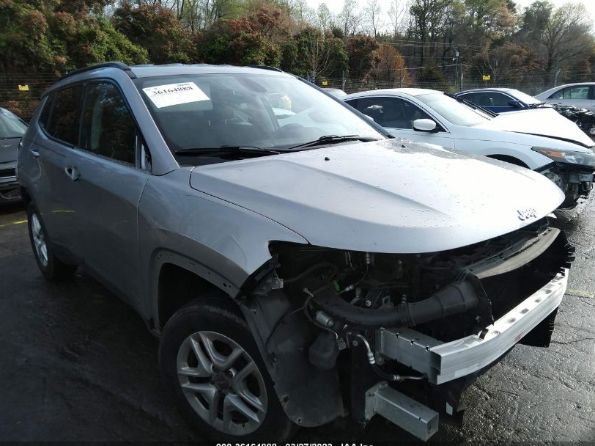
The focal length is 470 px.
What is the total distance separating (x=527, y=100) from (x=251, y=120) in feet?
36.2

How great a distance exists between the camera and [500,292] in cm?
230

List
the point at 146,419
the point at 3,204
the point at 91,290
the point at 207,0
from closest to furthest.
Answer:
the point at 146,419, the point at 91,290, the point at 3,204, the point at 207,0

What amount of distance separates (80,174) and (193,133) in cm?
103

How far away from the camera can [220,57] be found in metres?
25.3

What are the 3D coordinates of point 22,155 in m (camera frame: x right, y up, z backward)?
(-2.66, 0.66, -4.54)

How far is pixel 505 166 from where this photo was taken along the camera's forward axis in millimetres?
2844

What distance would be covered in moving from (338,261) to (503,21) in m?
61.7

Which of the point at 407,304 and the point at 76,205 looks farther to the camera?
the point at 76,205

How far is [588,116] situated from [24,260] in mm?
16142

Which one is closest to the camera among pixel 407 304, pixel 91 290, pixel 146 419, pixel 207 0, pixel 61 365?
pixel 407 304

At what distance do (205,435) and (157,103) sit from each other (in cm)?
190

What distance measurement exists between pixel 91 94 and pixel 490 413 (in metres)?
3.41

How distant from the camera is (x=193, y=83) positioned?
3.06 m

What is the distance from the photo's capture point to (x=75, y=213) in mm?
3381

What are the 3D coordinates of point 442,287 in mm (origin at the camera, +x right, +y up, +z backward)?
(638, -283, -2065)

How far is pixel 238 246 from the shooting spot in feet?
6.60

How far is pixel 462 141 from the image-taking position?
6422mm

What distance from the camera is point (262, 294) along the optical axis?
2.01 m

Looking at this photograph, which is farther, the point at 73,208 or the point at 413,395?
the point at 73,208

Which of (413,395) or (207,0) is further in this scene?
(207,0)

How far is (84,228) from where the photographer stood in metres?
3.29

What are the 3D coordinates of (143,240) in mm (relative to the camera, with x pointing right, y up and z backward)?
(-841, -98, -2558)
